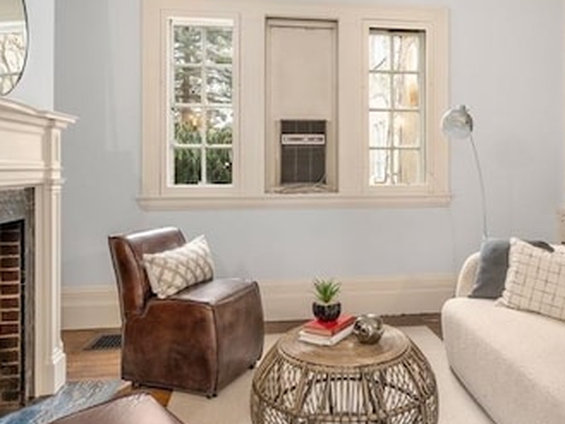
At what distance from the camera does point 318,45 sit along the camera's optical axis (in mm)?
4014

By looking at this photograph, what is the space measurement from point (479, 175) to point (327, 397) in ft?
8.93

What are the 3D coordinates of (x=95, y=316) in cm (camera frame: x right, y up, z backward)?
(-130, -73, -406)

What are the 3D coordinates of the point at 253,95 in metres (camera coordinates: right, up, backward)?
(-0.21, 0.89, -3.97)

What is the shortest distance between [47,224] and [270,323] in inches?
67.8

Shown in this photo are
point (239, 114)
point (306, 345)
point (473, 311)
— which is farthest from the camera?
point (239, 114)

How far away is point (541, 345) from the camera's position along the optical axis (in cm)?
220

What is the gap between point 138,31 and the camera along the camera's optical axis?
12.9ft

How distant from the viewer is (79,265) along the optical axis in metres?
4.05

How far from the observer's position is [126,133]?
13.1 feet

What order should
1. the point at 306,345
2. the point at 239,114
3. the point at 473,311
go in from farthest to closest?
the point at 239,114, the point at 473,311, the point at 306,345

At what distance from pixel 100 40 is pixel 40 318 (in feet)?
6.69

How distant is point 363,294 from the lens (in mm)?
4091

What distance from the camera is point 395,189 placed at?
4.07 meters

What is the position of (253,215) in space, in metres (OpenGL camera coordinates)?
(-0.20, -0.01, -4.07)

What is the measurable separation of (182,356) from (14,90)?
1.55m

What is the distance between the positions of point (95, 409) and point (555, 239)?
145 inches

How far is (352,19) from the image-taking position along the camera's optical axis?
3948 millimetres

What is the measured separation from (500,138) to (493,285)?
5.50ft

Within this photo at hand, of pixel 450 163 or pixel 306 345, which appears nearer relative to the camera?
pixel 306 345

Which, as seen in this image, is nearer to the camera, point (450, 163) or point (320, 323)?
point (320, 323)

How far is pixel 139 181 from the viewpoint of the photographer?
402 centimetres

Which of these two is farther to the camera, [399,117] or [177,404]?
[399,117]
